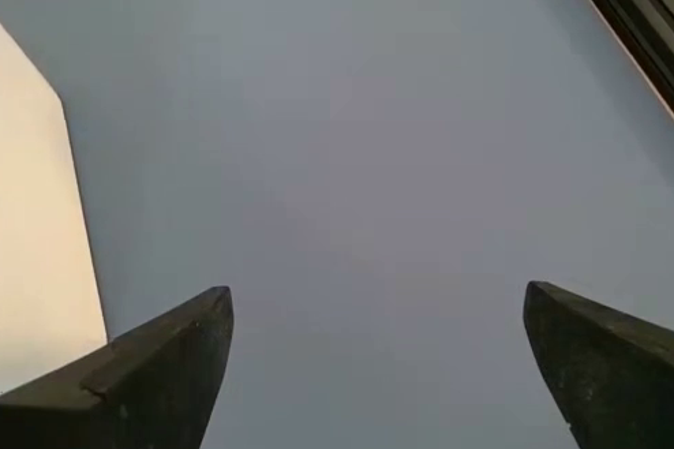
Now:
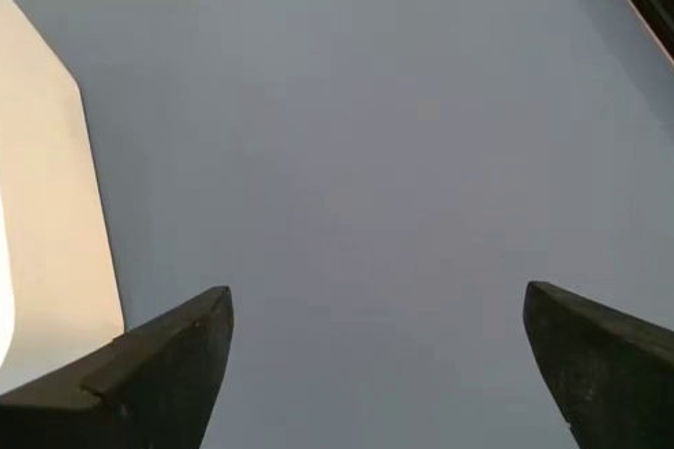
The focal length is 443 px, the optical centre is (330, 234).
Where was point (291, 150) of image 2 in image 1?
[274, 154]
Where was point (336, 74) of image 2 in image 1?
[318, 77]
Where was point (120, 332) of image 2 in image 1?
[105, 340]
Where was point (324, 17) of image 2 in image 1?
[304, 22]
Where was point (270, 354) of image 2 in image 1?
[258, 357]
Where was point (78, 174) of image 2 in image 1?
[59, 181]
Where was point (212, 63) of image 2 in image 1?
[194, 70]
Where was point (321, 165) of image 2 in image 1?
[305, 168]
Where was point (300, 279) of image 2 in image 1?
[286, 281]
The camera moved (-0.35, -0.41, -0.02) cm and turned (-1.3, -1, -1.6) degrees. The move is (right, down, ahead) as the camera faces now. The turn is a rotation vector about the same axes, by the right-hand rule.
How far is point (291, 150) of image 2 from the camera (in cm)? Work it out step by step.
In image 1: (274, 154)
Lens distortion: small
With the camera's turn undone = (274, 154) rotated by (1.3, 1, 1.6) degrees = (284, 142)
Parallax in y = 142 - 150 = -8 px, too small to triangulate
Estimated depth ≈ 23.0 cm
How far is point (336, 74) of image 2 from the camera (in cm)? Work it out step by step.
In image 1: (318, 77)
Lens distortion: small
With the camera's turn undone = (318, 77) rotated by (1.3, 1, 1.6) degrees = (330, 65)
Parallax in y = 65 - 74 = -9 px, too small to triangulate
Estimated depth ≈ 24.2 cm
